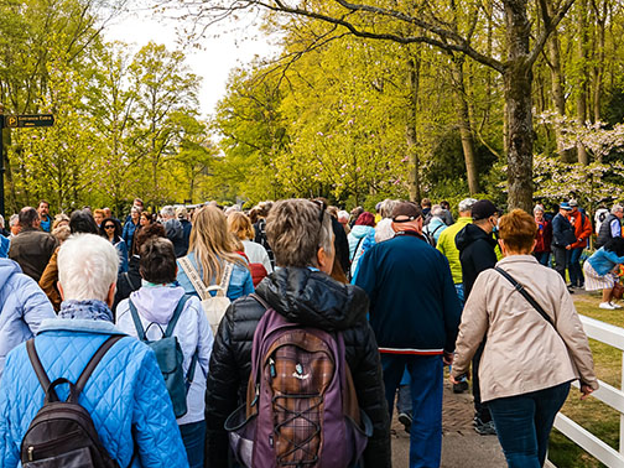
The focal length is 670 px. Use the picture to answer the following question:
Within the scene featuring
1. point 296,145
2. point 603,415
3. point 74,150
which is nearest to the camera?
point 603,415

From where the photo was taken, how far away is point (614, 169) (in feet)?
88.6

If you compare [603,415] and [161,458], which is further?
[603,415]

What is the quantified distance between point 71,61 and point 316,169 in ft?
44.6

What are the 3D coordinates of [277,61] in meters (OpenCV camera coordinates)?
(-0.64, -3.11, 11.94)

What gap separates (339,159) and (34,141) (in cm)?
1254

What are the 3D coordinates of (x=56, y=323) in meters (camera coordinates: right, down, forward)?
(-0.91, 0.32, 2.27)

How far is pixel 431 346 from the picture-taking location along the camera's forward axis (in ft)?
17.0

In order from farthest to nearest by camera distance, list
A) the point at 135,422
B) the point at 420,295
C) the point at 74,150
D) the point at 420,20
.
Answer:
the point at 74,150, the point at 420,20, the point at 420,295, the point at 135,422

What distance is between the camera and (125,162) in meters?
27.9

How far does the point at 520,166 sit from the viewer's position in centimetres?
991

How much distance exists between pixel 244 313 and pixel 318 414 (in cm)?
50

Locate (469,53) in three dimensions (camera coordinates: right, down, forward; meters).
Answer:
(2.32, -2.72, 10.44)

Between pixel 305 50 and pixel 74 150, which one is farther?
pixel 74 150

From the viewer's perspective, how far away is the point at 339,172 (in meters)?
28.8

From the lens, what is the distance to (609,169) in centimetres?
2575

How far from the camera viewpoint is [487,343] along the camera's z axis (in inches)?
169

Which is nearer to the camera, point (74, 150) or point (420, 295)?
point (420, 295)

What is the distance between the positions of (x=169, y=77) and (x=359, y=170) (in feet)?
37.8

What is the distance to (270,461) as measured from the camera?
8.14ft

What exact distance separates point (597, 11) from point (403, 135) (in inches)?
452

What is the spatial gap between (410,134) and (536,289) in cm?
2390

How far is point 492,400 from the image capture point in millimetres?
4170
